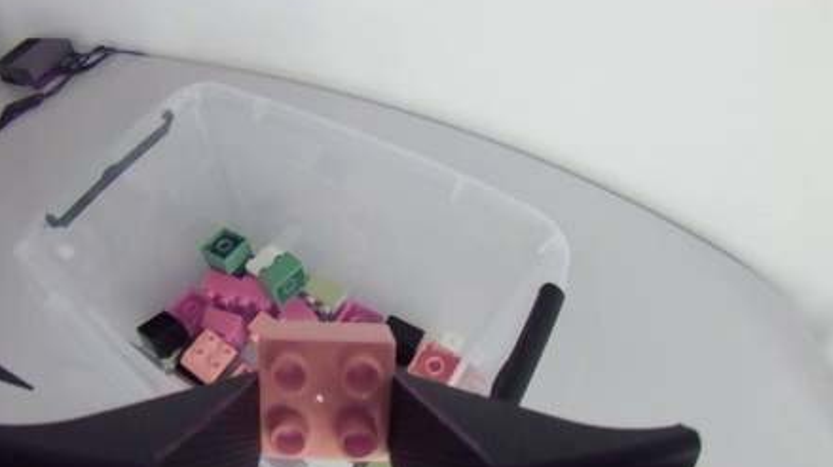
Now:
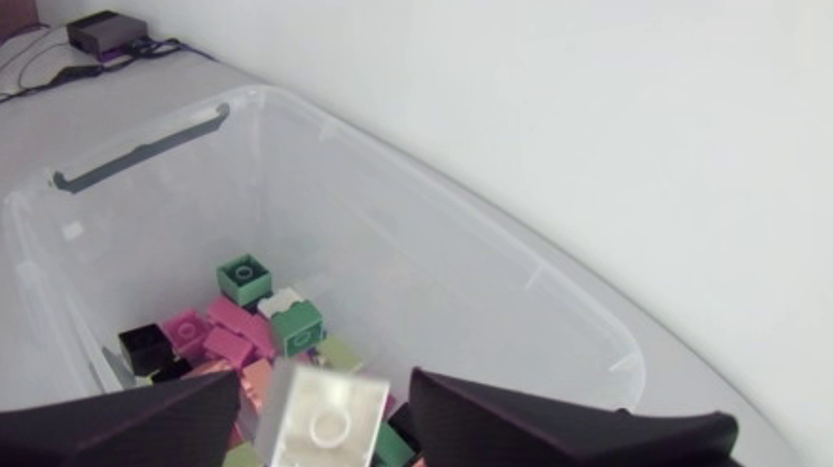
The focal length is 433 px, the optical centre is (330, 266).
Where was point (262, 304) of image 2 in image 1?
[250, 264]
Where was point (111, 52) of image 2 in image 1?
[44, 77]
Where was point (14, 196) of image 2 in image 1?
[19, 247]
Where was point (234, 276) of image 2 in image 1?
[217, 250]
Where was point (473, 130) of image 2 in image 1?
[398, 57]
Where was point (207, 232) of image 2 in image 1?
[185, 219]
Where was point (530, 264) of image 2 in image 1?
[451, 180]
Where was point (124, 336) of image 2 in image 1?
[142, 329]
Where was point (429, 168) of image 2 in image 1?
[368, 101]
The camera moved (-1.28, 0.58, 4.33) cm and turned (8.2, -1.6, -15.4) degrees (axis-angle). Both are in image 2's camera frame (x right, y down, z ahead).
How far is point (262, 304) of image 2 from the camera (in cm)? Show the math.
In image 1: (250, 264)
Lens distortion: small
Corrected for the turn = (250, 264) rotated by (-8.2, 1.6, 15.4) degrees = (257, 306)
Parallax in x = 257 - 262 = -5 px, too small to triangulate
Estimated depth ≈ 32.7 cm
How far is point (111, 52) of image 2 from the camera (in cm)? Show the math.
In image 1: (44, 77)
Lens distortion: too large to triangulate
Estimated depth ≈ 71.3 cm
